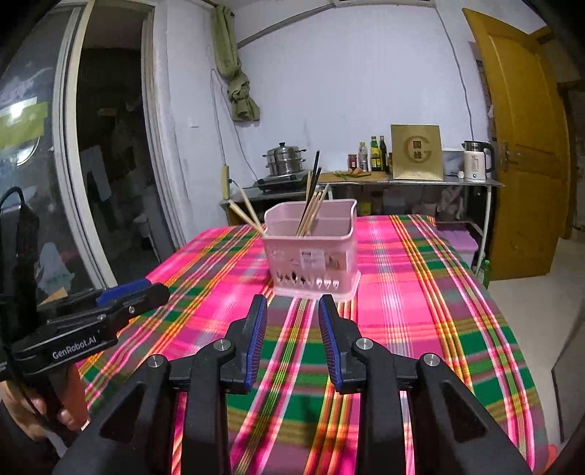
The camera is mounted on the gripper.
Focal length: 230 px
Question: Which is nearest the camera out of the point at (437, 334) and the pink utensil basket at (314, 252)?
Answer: The point at (437, 334).

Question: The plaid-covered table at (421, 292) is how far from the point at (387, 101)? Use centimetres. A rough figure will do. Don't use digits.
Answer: One hundred fifty-four centimetres.

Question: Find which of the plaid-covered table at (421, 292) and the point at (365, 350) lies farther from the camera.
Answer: The plaid-covered table at (421, 292).

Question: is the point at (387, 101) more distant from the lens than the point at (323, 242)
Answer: Yep.

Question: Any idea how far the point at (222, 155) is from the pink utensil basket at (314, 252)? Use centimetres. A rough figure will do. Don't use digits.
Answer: One hundred forty-one centimetres.

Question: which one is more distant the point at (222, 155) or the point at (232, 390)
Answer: The point at (222, 155).

